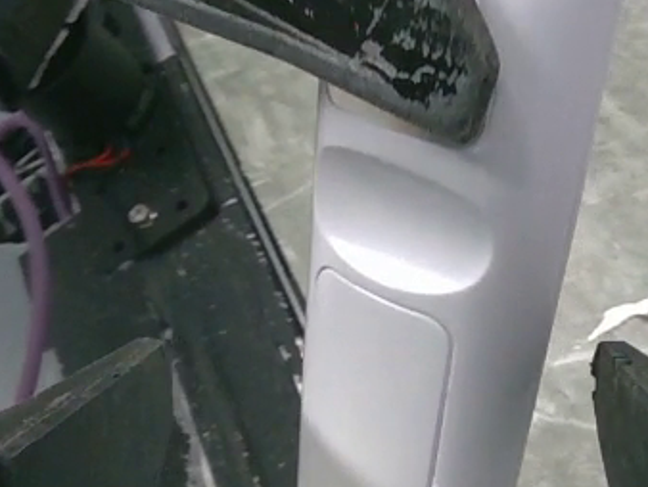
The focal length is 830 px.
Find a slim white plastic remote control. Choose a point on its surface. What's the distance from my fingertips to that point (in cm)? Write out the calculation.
Where the fingertips would meet: at (377, 356), depth ≈ 14.9 cm
Slim white plastic remote control: at (443, 217), depth ≈ 12.2 cm
Ahead = object depth - fingertip depth = 12.2 - 14.9 = -2.7 cm
Right of the fingertips ≈ 1.1 cm
Down from the fingertips ≈ -2.4 cm
Distance = √(ahead² + right² + down²) = √((-2.7)² + 1.1² + (-2.4)²) = 3.8 cm
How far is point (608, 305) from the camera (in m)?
0.342
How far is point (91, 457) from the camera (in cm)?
11.1
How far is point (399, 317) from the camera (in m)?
0.131
